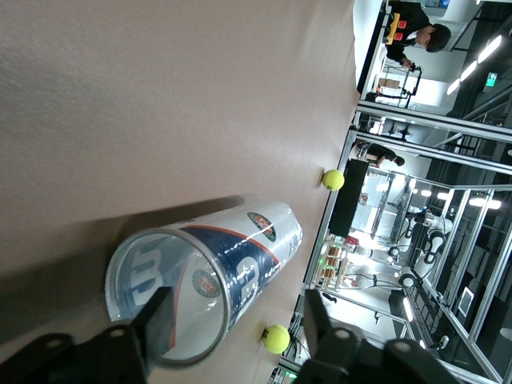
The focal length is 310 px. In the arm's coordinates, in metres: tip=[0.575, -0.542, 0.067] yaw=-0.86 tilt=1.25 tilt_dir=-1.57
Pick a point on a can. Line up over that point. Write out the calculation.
Can: pixel (218, 259)
Spot straight below the gripper: (234, 310)
Error right in the picture ≈ 0.014 m, after correcting for the viewing angle (in raw pixels, the point is left of the landing spot)
Error up in the picture ≈ 0.021 m
Picture right, in the arm's axes = (cos(yaw), sin(yaw)) = (cos(-0.86), sin(-0.86)) = (0.652, -0.758)
Picture up, in the arm's axes = (-sin(yaw), cos(yaw)) = (0.758, 0.652)
Move = error right × picture right + error up × picture up = 0.014 × (0.652, -0.758) + 0.021 × (0.758, 0.652) = (0.025, 0.003) m
Goal = tip + move = (0.575, -0.542) + (0.025, 0.003) = (0.600, -0.539) m
Distance to move = √(0.025² + 0.003²) = 0.025 m
Lined up before the move (within 0.02 m)? 0.025 ≥ 0.02, so no
